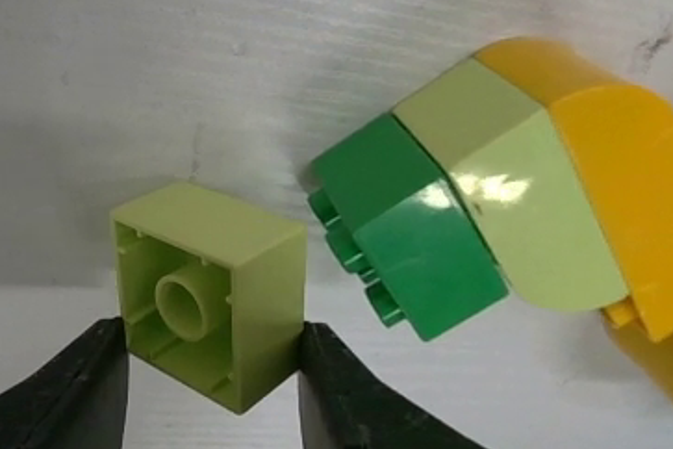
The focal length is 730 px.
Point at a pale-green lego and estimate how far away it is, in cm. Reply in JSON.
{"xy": [490, 136], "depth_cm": 12.2}
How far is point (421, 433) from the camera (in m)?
0.09
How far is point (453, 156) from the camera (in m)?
0.12
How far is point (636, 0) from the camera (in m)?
0.14
